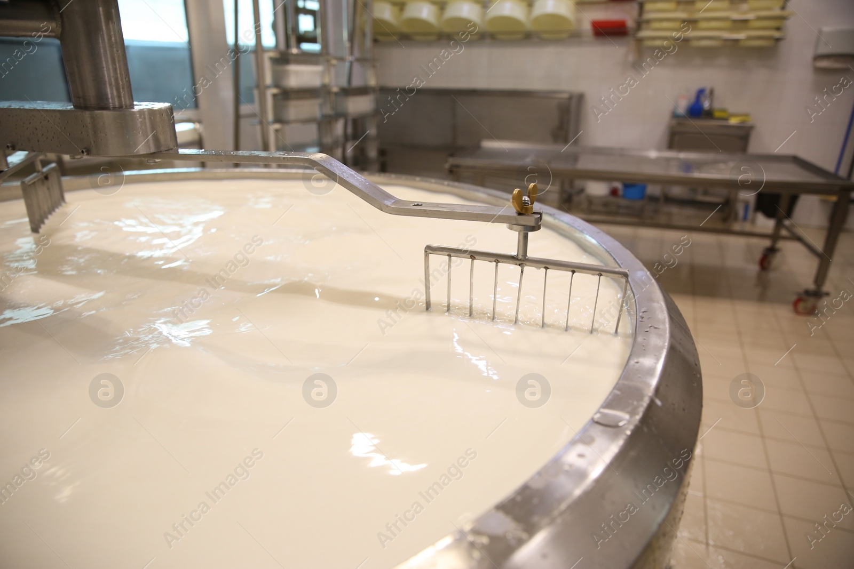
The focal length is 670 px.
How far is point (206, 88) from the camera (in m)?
5.135
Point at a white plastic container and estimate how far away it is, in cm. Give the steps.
Pixel: (297, 75)
Endpoints: (271, 75), (321, 76)
Size in the image = √((321 - 271)² + (76 - 75)²) = 50 px
Real size ≈ 34.4 cm
Distance = focal length × real size / size in the image = 670 × 34.4 / 50 = 461.0 cm
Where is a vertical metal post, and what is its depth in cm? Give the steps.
Pixel: (832, 237)
Endpoints: (816, 291), (845, 192)
Size in the image = √((845 - 816)² + (291 - 192)²) = 103 px
Real size ≈ 63.1 cm
Distance = focal length × real size / size in the image = 670 × 63.1 / 103 = 410.5 cm
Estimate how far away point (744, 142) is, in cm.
554.7
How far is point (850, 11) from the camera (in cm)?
523.7
